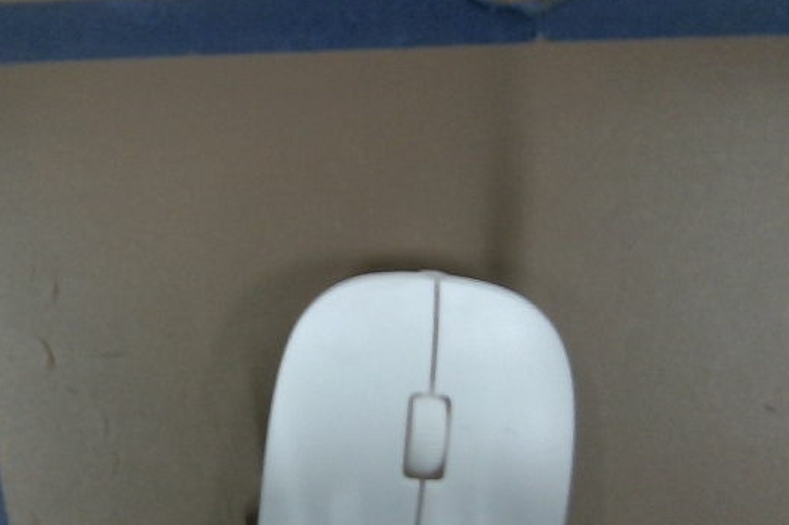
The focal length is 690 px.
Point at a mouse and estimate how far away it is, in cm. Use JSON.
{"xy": [421, 448], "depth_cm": 12.7}
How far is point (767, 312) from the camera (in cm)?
13.9
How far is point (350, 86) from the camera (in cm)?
12.4
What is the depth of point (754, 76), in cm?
12.5
